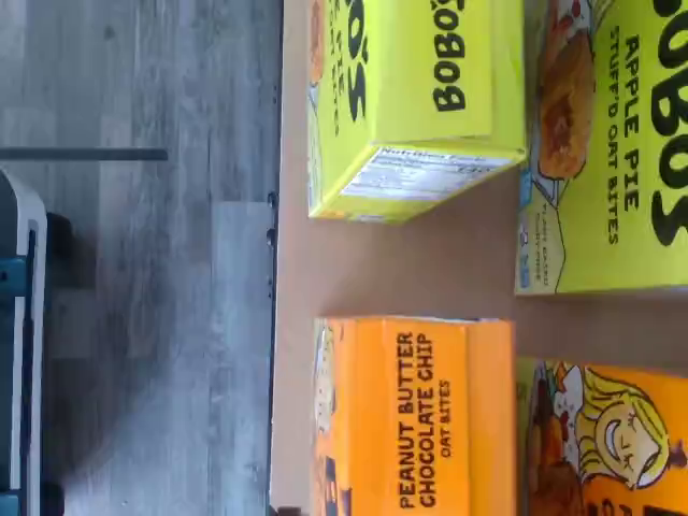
Question: Can you tell how far the spot at (176, 185) is from the camera? Tell me briefly.
Answer: Roughly 40.9 inches.

Question: Tell me how far into the scene the spot at (73, 87) sits, measured from the camera. Tell me briefly.
Answer: The depth is 40.8 inches.

Question: From this vantage point, how far off is the spot at (243, 36)? Tell me briefly.
Answer: 42.1 inches.

Question: What distance is the spot at (210, 490) from the camera at? Tell me briefly.
Answer: The spot at (210, 490) sits about 39.8 inches away.

